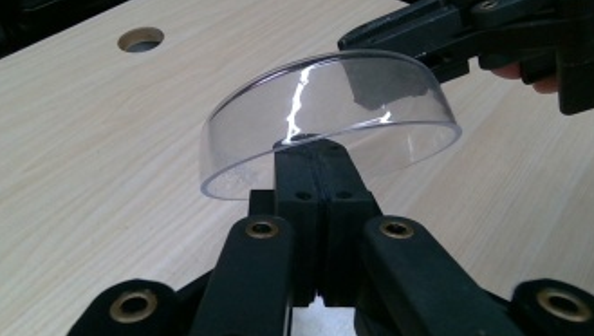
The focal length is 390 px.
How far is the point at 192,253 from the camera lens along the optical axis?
0.837 feet

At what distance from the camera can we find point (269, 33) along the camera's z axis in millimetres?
423

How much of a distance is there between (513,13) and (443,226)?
0.17 m

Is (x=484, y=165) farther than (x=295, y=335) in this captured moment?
Yes

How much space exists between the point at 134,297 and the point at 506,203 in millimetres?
285

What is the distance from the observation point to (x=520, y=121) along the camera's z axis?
13.35 inches

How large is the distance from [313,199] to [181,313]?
36mm

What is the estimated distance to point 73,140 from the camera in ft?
1.05

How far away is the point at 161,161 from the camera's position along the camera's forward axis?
12.04 inches

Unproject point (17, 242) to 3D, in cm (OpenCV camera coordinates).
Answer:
(-19.1, 5.1, 25.8)

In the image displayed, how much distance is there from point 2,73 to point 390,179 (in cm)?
38.9

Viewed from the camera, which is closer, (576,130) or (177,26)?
(576,130)

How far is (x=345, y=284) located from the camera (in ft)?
0.28

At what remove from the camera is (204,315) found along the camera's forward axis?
0.05 m

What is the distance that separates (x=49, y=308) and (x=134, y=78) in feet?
0.73

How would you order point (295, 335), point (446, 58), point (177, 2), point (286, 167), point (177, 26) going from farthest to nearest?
point (177, 2) > point (177, 26) > point (295, 335) > point (446, 58) > point (286, 167)

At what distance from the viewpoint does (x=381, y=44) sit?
0.474ft

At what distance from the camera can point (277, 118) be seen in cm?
10.2

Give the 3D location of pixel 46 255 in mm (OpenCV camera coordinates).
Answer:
(-167, 58, 252)

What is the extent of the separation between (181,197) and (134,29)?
0.25 metres

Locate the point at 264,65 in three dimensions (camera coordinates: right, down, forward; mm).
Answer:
(-32, -100, 386)

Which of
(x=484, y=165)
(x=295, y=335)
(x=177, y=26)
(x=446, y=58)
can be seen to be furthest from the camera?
(x=177, y=26)

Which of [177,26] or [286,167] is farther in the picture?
[177,26]
